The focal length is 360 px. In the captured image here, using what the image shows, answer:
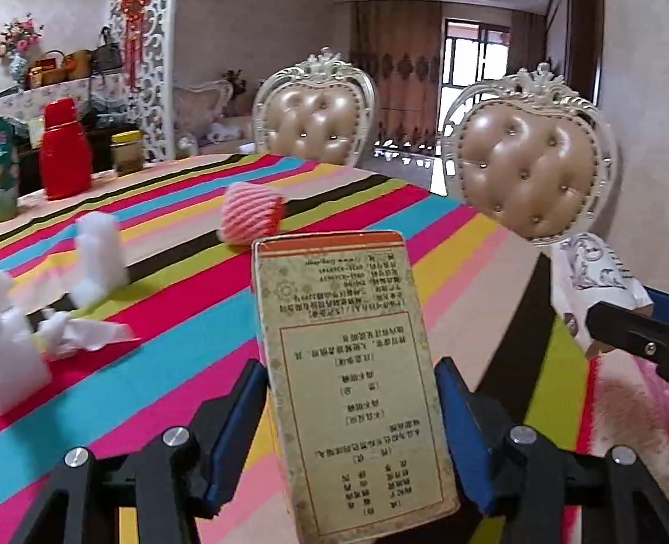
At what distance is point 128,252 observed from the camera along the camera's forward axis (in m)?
0.423

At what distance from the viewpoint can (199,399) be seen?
22.6 centimetres

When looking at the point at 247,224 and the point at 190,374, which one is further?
the point at 247,224

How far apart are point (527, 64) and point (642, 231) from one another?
466.1cm

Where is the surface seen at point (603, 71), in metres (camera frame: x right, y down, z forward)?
(1.033, -0.791, 0.947)

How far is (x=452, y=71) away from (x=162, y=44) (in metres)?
4.223

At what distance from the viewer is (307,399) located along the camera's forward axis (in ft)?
0.313

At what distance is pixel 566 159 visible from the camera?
0.814 meters

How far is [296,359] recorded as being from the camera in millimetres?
99

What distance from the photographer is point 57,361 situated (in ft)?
0.781

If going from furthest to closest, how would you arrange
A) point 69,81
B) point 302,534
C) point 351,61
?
point 351,61, point 69,81, point 302,534

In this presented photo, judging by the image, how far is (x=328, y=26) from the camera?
468.6 centimetres

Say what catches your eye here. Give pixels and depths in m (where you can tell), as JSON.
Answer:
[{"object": "tall yellowish printed carton", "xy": [353, 383], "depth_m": 0.100}, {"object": "red flask", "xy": [65, 149], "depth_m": 0.629}, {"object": "pink foam fruit net", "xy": [253, 215]}, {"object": "striped tablecloth", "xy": [165, 303], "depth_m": 0.328}]

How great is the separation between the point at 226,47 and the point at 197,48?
39.6 centimetres

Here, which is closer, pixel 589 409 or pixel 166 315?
pixel 589 409

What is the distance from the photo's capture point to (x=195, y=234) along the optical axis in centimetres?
47.3

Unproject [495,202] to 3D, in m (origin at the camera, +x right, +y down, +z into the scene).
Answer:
(0.466, -0.203, 0.966)

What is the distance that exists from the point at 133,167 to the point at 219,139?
7.518ft
